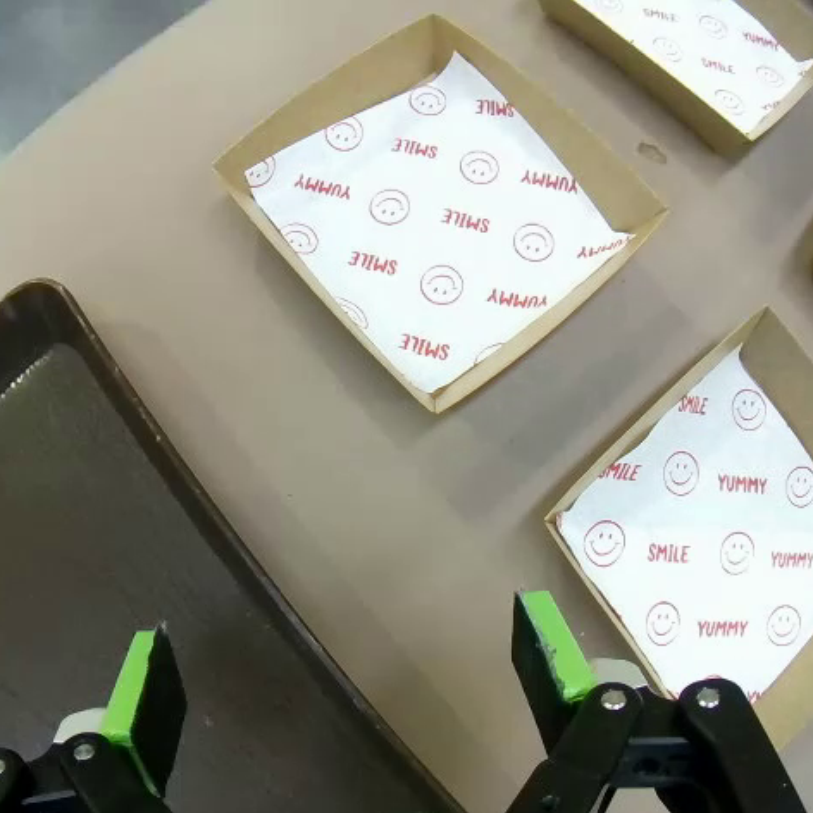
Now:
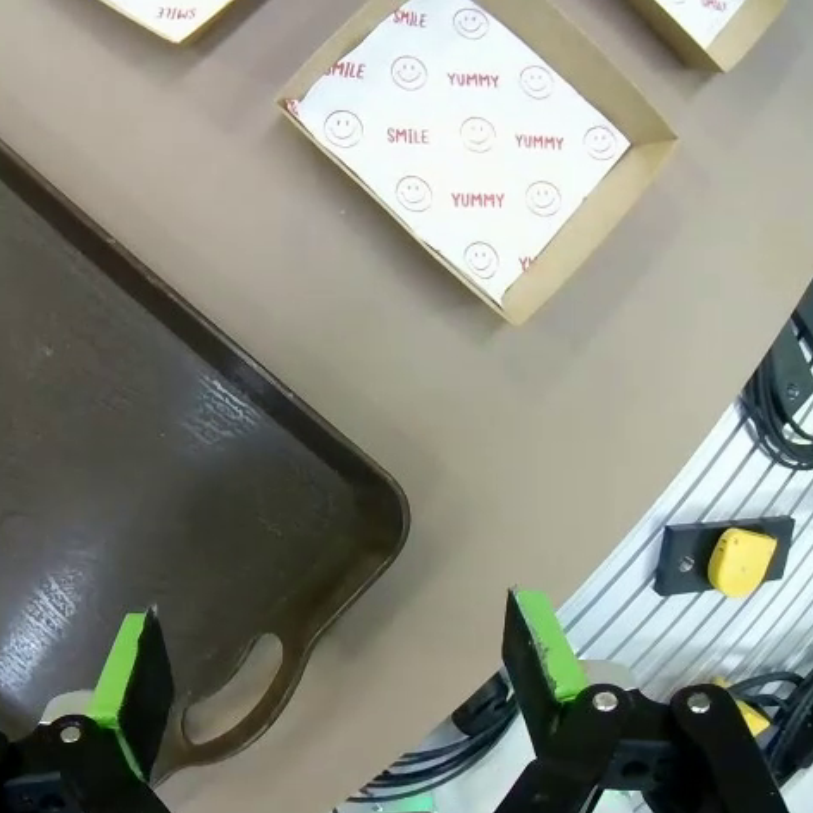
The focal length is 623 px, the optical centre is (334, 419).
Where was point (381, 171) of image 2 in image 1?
[634, 597]
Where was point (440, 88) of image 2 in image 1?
[708, 494]
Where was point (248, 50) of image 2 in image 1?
[507, 417]
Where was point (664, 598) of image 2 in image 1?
out of view
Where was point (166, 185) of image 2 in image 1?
[386, 571]
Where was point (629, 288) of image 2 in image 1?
out of view
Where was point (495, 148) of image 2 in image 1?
[750, 569]
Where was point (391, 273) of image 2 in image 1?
hidden
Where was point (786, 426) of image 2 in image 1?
out of view
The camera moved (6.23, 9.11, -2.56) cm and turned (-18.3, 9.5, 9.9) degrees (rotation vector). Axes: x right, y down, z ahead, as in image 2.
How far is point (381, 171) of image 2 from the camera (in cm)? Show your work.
Same point in image 1: (634, 597)
Lens distortion: too large to triangulate
Depth ≈ 27.6 cm
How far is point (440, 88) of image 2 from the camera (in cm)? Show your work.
Same point in image 1: (708, 494)
Lens distortion: too large to triangulate
Depth ≈ 26.9 cm
